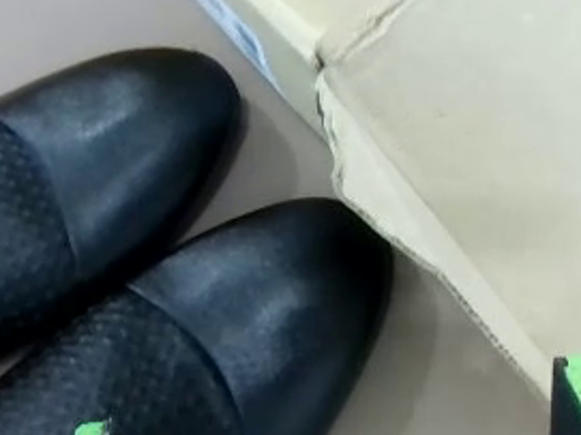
Distance from camera: which is greater, pixel (251, 1) or pixel (58, 91)? Answer in a sentence.
Given pixel (251, 1) and pixel (58, 91), the farther one from the lens is pixel (58, 91).
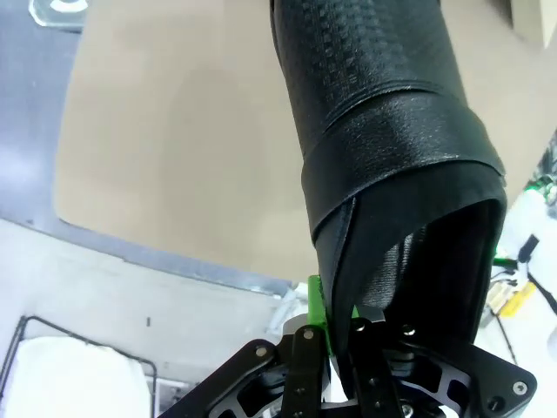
Distance from camera: which is greater, pixel (218, 306) or pixel (55, 221)? Answer in a sentence.
Given pixel (218, 306) and pixel (55, 221), the farther one from the lens is pixel (218, 306).
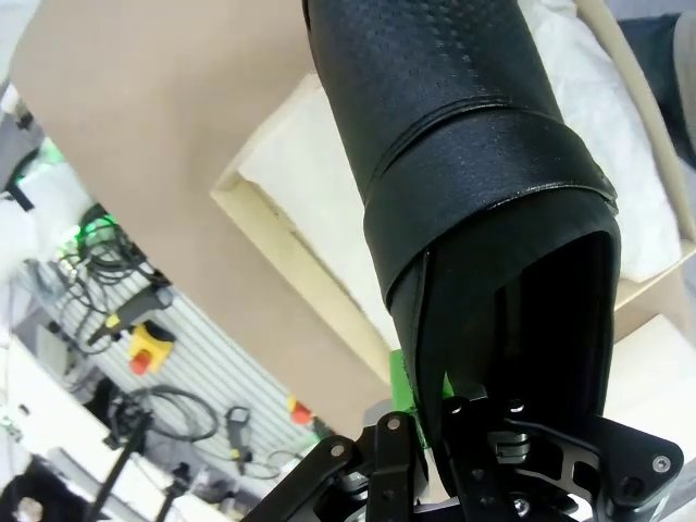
Distance from camera: which is greater, pixel (624, 468) or pixel (355, 107)? Answer in a sentence.
Given pixel (624, 468) and pixel (355, 107), the farther one from the lens is pixel (355, 107).
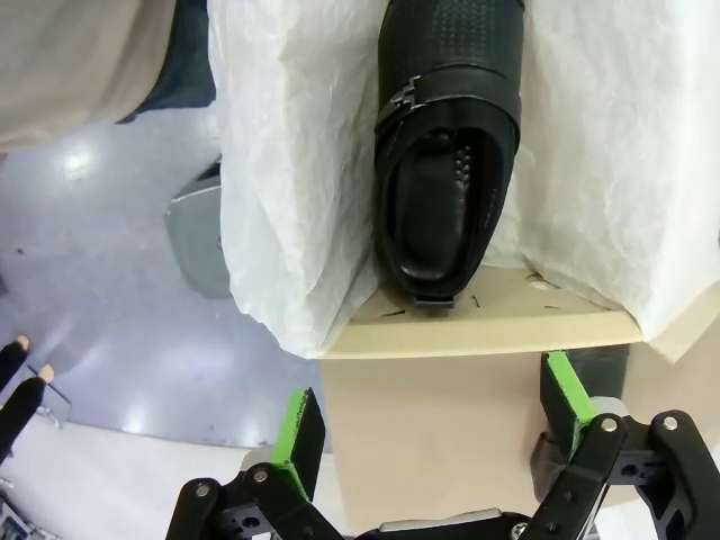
Distance from camera: which is greater, pixel (415, 207) or pixel (266, 417)? Answer in a sentence.
Given pixel (415, 207) and pixel (266, 417), the farther one from the lens is pixel (266, 417).
